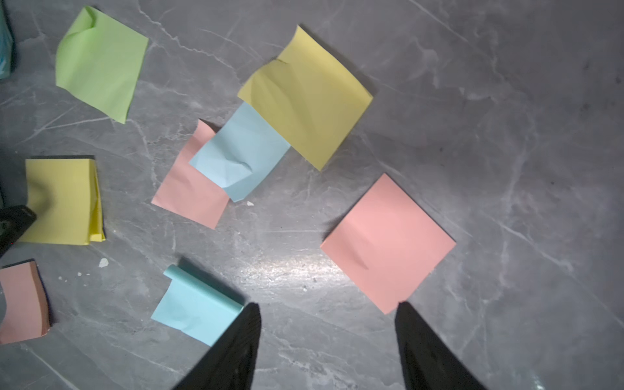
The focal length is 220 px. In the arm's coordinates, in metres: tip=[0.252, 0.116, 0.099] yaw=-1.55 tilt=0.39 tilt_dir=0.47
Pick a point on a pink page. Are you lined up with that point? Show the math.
Pink page: at (386, 244)
Going straight down, the gripper lands at: (341, 244)
Offset right in the picture ≈ 0.036 m
Offset up in the picture ≈ 0.000 m
Picture right, in the arm's axes = (cos(yaw), sin(yaw)) = (cos(-1.55), sin(-1.55)) = (0.021, -1.000)
Picture up, in the arm's axes = (-sin(yaw), cos(yaw)) = (1.000, 0.021)
Move = offset right × picture right + offset up × picture up = 0.036 × (0.021, -1.000) + 0.000 × (1.000, 0.021) = (0.001, -0.036) m
Goal = tip + move = (0.252, 0.116) + (0.001, -0.036) = (0.253, 0.080) m
Distance to move = √(0.001² + (-0.036)²) = 0.036 m
Lined up (within 0.02 m)? 0.036 ≥ 0.02, so no
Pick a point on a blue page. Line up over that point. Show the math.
Blue page: at (237, 159)
Going straight down, the gripper lands at: (341, 244)
Offset right in the picture ≈ -0.087 m
Offset up in the picture ≈ 0.064 m
Picture right, in the arm's axes = (cos(yaw), sin(yaw)) = (cos(-1.55), sin(-1.55)) = (0.021, -1.000)
Picture up, in the arm's axes = (-sin(yaw), cos(yaw)) = (1.000, 0.021)
Move = offset right × picture right + offset up × picture up = -0.087 × (0.021, -1.000) + 0.064 × (1.000, 0.021) = (0.062, 0.088) m
Goal = tip + move = (0.252, 0.116) + (0.062, 0.088) = (0.314, 0.204) m
Distance to move = √(0.062² + 0.088²) = 0.108 m
Lined up before moving (within 0.02 m)? 0.108 ≥ 0.02, so no
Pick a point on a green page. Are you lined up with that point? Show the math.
Green page: at (100, 52)
Going straight down, the gripper lands at: (341, 244)
Offset right in the picture ≈ -0.219 m
Offset up in the picture ≈ 0.153 m
Picture right, in the arm's axes = (cos(yaw), sin(yaw)) = (cos(-1.55), sin(-1.55)) = (0.021, -1.000)
Picture up, in the arm's axes = (-sin(yaw), cos(yaw)) = (1.000, 0.021)
Move = offset right × picture right + offset up × picture up = -0.219 × (0.021, -1.000) + 0.153 × (1.000, 0.021) = (0.148, 0.222) m
Goal = tip + move = (0.252, 0.116) + (0.148, 0.222) = (0.400, 0.338) m
Distance to move = √(0.148² + 0.222²) = 0.267 m
Lined up (within 0.02 m)? 0.267 ≥ 0.02, so no
